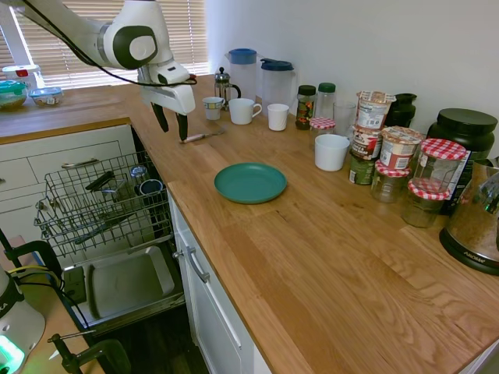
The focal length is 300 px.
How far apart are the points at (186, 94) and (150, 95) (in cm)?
14.3
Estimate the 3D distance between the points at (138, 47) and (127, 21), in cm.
5.2
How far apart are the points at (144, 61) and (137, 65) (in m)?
0.02
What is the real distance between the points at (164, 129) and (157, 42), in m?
0.27
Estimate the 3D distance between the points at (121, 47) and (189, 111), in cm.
20.6
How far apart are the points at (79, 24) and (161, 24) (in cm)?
16.8
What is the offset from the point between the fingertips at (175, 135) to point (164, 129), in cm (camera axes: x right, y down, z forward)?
-3.5, -2.0, 1.0
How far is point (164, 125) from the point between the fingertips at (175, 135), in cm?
4.8
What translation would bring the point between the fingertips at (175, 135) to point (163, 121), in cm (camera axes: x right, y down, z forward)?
-3.5, -4.0, -0.5
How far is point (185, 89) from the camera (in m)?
0.73
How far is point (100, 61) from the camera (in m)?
0.65
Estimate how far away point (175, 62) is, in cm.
74.4
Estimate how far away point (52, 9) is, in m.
0.57
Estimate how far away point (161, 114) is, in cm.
86.2
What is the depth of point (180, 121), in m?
0.80
